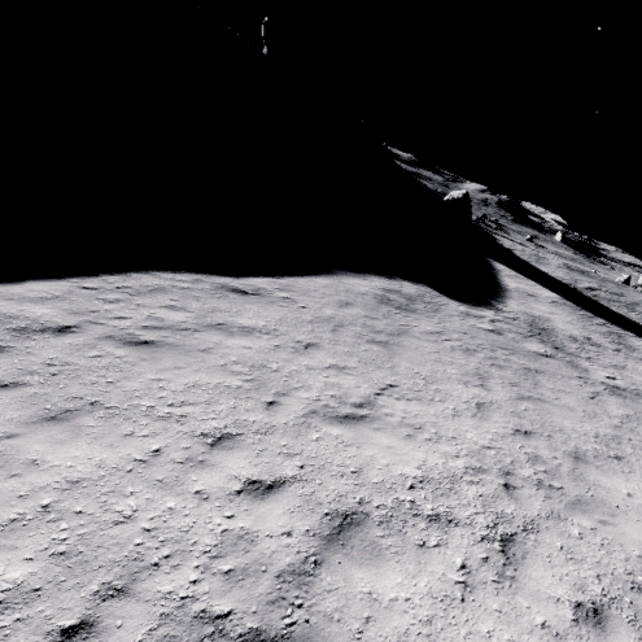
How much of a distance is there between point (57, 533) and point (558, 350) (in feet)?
58.2

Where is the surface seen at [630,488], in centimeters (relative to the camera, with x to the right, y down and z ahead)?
(597, 322, 757)

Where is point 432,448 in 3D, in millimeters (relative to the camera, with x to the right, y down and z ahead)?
(1973, 2221, 7168)

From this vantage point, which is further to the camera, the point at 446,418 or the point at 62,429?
the point at 446,418

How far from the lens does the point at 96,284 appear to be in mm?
10196

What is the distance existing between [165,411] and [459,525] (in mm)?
4596

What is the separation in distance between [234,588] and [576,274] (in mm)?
44473

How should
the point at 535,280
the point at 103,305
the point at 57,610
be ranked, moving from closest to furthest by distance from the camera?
the point at 57,610
the point at 103,305
the point at 535,280

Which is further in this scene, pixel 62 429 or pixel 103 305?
pixel 103 305

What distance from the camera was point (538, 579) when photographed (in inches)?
195

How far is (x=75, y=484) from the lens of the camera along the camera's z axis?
16.5ft

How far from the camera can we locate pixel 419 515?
5604mm

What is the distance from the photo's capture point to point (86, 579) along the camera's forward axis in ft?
13.3

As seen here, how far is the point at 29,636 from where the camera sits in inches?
141

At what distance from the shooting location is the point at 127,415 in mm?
6374

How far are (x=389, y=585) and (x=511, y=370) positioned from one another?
942 centimetres

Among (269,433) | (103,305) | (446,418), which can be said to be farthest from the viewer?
(103,305)

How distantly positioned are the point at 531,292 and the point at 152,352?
92.3ft

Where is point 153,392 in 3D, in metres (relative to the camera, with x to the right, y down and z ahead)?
(-2.68, 1.15, 7.03)

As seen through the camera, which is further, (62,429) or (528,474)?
(528,474)

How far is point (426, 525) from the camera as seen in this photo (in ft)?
17.9

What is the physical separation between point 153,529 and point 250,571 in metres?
1.14

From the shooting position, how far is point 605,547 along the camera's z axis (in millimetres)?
5773
